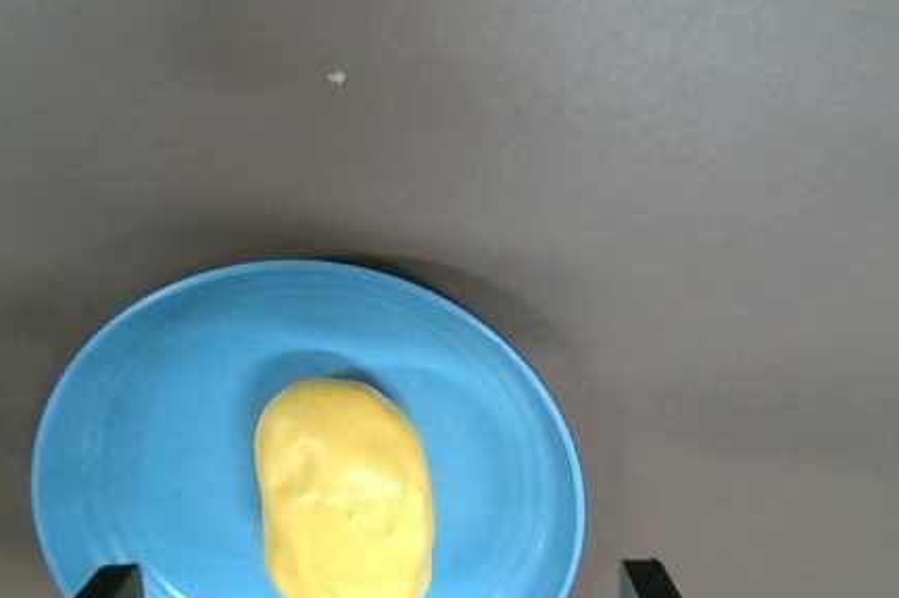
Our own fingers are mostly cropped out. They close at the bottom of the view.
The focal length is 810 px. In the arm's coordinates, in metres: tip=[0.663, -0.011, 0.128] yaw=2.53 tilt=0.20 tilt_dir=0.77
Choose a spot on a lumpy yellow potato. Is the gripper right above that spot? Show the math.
Lumpy yellow potato: pixel (341, 463)
Spot straight below the gripper: (415, 341)
Error right in the image ≈ -0.022 m
Error up in the image ≈ -0.025 m
Image right, in the arm's axes = (cos(yaw), sin(yaw)) = (cos(2.53), sin(2.53)) = (-0.819, 0.574)
Image up, in the arm's axes = (-sin(yaw), cos(yaw)) = (-0.574, -0.819)
Move = error right · image right + error up · image up = -0.022 · (-0.819, 0.574) + (-0.025) · (-0.574, -0.819) = (0.032, 0.008) m
Target = tip + move = (0.663, -0.011) + (0.032, 0.008) = (0.695, -0.003) m
Length of the move = √(0.032² + 0.008²) = 0.033 m
Lined up (within 0.02 m)? 0.033 ≥ 0.02, so no
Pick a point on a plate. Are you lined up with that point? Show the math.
Plate: pixel (147, 432)
Spot straight below the gripper: (415, 341)
Error right in the image ≈ -0.101 m
Error up in the image ≈ -0.037 m
Image right, in the arm's axes = (cos(yaw), sin(yaw)) = (cos(2.53), sin(2.53)) = (-0.819, 0.574)
Image up, in the arm's axes = (-sin(yaw), cos(yaw)) = (-0.574, -0.819)
Move = error right · image right + error up · image up = -0.101 · (-0.819, 0.574) + (-0.037) · (-0.574, -0.819) = (0.104, -0.028) m
Target = tip + move = (0.663, -0.011) + (0.104, -0.028) = (0.767, -0.039) m
Length of the move = √(0.104² + (-0.028)²) = 0.108 m
Lined up (within 0.02 m)? 0.108 ≥ 0.02, so no
